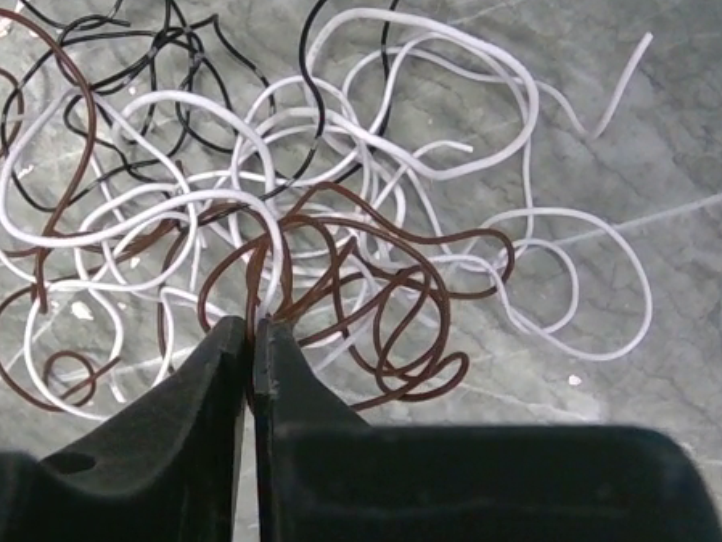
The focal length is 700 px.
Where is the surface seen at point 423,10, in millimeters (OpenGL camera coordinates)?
(18, 76, -204)

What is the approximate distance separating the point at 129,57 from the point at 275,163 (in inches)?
2.24

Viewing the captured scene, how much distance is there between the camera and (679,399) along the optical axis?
24.6cm

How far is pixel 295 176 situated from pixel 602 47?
9.8 centimetres

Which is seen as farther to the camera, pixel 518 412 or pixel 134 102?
pixel 518 412

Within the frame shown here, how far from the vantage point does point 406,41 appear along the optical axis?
207 millimetres

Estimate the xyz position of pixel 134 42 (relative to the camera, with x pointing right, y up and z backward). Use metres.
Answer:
(-0.071, 0.071, -0.209)

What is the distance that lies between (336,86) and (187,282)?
0.274ft

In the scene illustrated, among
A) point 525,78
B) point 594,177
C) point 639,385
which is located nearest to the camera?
point 525,78

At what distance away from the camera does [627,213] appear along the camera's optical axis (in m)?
0.22

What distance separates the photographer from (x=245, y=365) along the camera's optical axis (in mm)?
117

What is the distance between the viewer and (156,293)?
238 millimetres

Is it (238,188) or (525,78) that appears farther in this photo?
(238,188)

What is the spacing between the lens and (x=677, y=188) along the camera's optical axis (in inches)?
8.71

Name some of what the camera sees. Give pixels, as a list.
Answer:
- brown cable [397,290]

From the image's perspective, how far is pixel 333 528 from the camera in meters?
0.03

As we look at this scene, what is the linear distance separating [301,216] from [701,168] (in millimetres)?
121

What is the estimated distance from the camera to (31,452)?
0.867 ft
